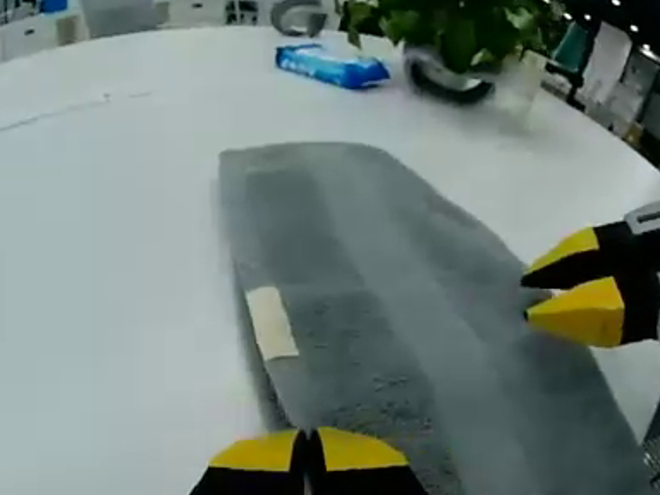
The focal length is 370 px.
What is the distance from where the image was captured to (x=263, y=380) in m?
0.152

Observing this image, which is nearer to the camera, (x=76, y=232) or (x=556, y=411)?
(x=556, y=411)

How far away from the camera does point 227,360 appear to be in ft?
0.510

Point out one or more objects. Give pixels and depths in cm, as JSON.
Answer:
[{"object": "grey towel", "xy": [423, 306], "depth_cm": 17.3}, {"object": "potted plant", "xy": [458, 14], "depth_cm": 44.9}]

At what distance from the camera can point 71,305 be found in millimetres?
155

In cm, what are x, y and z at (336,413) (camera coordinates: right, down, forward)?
(0.3, 6.1, 12.6)

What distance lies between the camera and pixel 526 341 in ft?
0.545

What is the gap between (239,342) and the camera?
6.45 inches

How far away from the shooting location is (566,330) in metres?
0.133

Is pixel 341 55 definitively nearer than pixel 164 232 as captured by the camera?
No

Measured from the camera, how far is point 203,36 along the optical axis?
2.377 ft

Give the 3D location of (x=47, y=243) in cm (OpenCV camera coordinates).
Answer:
(-17.9, -0.7, 18.2)

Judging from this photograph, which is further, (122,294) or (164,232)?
(164,232)

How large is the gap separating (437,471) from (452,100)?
2.045ft

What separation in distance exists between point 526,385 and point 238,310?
14.8cm

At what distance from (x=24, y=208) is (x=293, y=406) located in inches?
9.53

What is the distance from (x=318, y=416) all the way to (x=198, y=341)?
70 mm

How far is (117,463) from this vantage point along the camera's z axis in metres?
0.107
